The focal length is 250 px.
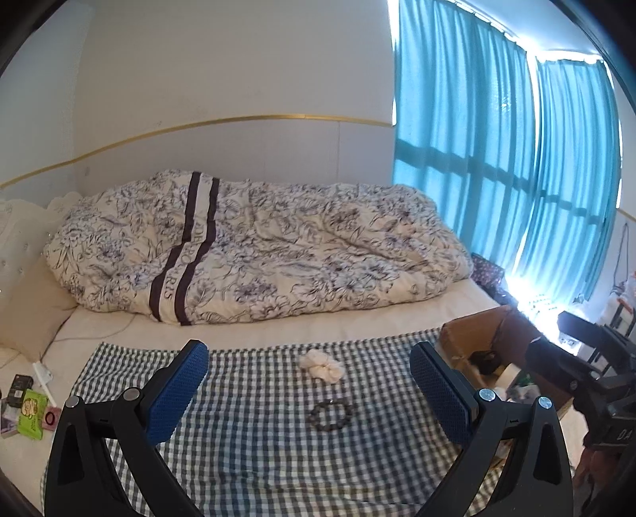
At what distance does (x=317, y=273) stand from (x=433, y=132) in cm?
132.7

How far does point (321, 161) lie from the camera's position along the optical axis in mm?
1223

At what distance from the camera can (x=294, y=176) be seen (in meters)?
1.243

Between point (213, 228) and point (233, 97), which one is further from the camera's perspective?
point (233, 97)

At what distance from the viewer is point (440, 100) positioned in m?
1.123

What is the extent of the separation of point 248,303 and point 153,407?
0.567 m

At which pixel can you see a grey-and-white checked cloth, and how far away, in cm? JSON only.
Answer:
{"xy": [247, 446], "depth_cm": 33.2}

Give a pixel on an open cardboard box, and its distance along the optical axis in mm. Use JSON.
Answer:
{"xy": [465, 338], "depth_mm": 421}

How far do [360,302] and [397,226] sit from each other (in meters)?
0.351

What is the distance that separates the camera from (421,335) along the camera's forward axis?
0.559 m

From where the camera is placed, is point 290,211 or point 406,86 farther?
point 406,86

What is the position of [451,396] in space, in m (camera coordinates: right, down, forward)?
(0.051, 0.044, 0.069)

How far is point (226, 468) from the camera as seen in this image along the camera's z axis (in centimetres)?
28.6

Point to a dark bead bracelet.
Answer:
(332,416)

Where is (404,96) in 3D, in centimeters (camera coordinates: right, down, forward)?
(58.1, -106.9, 112.0)

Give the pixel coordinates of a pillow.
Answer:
[32,306]

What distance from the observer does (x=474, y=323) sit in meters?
0.403

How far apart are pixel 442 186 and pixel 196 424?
1761mm

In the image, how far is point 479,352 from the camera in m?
0.448

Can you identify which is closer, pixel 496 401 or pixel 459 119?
pixel 496 401

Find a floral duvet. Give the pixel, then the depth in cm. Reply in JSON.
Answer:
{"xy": [254, 247], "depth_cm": 85.0}

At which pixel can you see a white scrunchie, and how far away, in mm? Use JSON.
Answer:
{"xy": [320, 367], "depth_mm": 476}

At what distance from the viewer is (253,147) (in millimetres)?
1139
